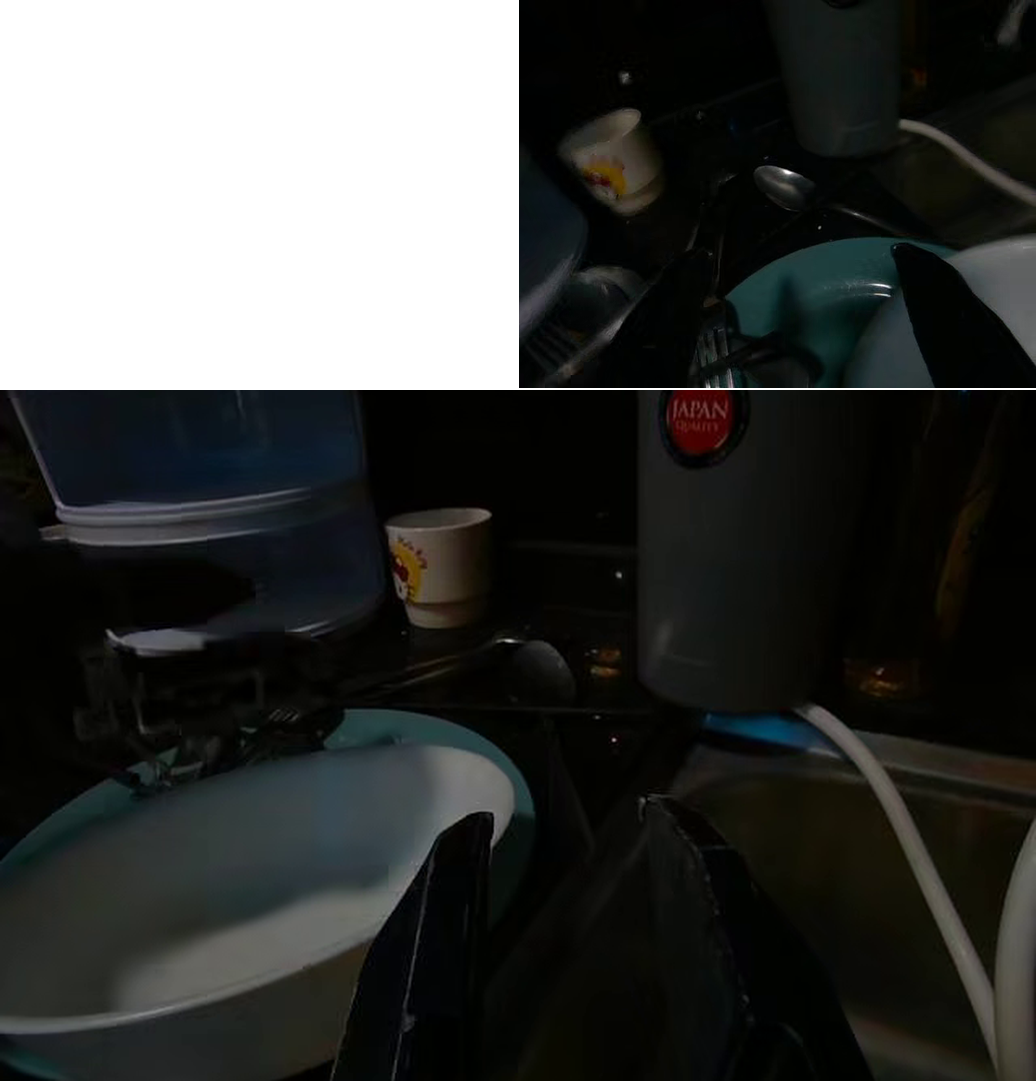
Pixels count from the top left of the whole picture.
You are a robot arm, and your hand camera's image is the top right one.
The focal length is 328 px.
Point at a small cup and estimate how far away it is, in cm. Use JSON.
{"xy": [612, 162], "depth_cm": 30.4}
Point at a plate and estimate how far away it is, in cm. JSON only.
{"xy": [826, 292], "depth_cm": 21.6}
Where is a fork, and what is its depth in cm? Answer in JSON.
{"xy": [714, 352], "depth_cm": 18.2}
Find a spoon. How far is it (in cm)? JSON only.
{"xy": [785, 188], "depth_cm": 29.5}
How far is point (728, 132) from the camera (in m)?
0.42
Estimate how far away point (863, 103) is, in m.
0.30
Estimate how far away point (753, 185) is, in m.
0.32
